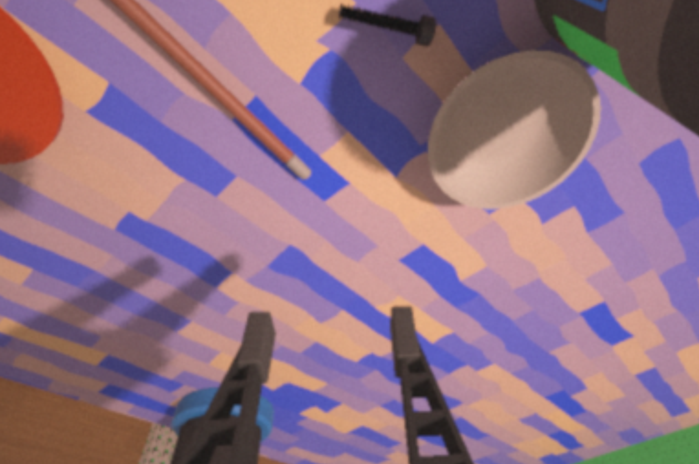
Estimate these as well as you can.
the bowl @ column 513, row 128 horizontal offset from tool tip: Right: 0.090 meters.
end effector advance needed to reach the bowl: 0.102 meters.
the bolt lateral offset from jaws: Right: 0.027 meters.
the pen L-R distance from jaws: Left: 0.068 meters.
